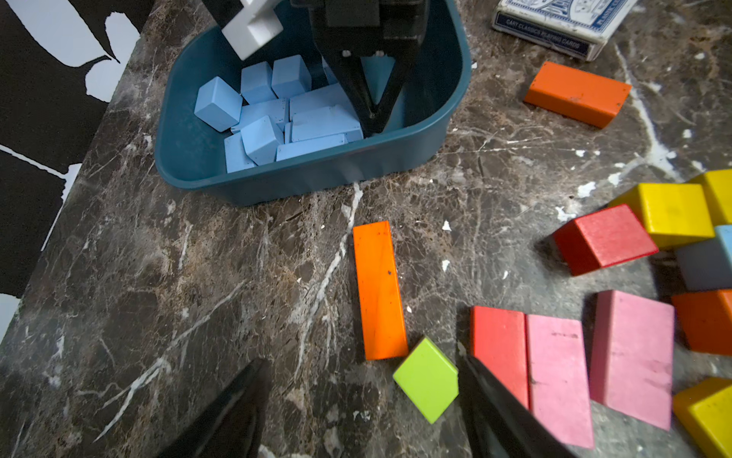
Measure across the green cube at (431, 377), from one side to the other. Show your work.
Real size ≈ 3.0 cm
Edge pixels: (409, 398), (449, 361)
Size in pixels = √((449 - 409)² + (398 - 361)²) = 54 px
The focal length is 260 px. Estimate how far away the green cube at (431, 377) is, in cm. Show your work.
Depth = focal length · real size / size in pixels = 260 · 3.0 / 54 = 14.4 cm
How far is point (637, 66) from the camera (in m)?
0.203
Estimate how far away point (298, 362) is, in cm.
19.4
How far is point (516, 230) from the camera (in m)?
0.187
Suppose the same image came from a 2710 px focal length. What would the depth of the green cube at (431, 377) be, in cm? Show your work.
Depth = focal length · real size / size in pixels = 2710 · 3.0 / 54 = 150.6 cm
